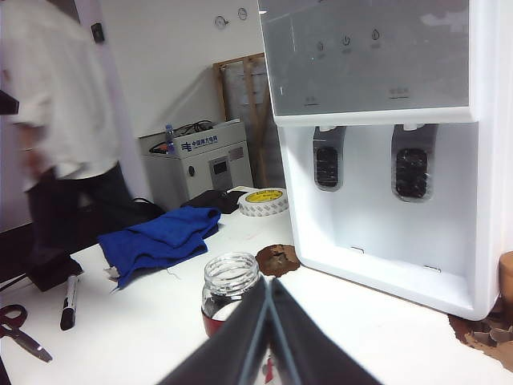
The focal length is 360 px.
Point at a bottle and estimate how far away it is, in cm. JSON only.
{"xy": [231, 281], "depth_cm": 28.8}
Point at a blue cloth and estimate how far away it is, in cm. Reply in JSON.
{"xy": [161, 236], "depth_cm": 67.3}
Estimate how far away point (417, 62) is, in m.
0.316
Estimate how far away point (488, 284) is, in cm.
35.0
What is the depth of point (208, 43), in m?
2.194
